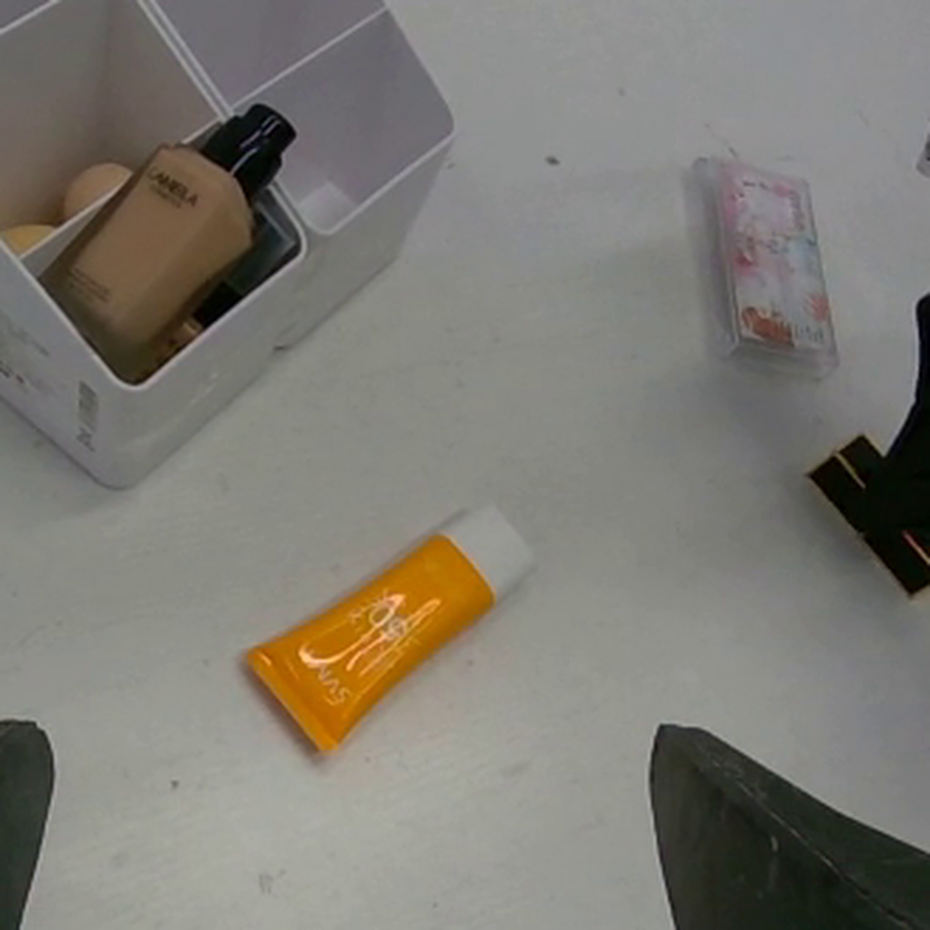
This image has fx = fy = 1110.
If a level laser beam moves downward across the image from its top, which of the skin-tone dark-capped bottle at x=159, y=224 or the orange tube does it cross first?
the skin-tone dark-capped bottle
If this photo were printed as a transparency, would the skin-tone dark-capped bottle at x=159, y=224 appear on the left or right when viewed face-up?
left
If the goal is to get the white four-compartment box at x=114, y=364 farther from the photo's vertical midline, should I tap its left or right side?
right
Sweeping your gaze from the left side of the picture, which of the orange tube or the skin-tone dark-capped bottle at x=159, y=224 would you notice earlier?
the skin-tone dark-capped bottle
If you cropped rows off the bottom of the photo one at a time, which of the orange tube or the skin-tone dark-capped bottle at x=159, y=224 would disappear first?
the orange tube
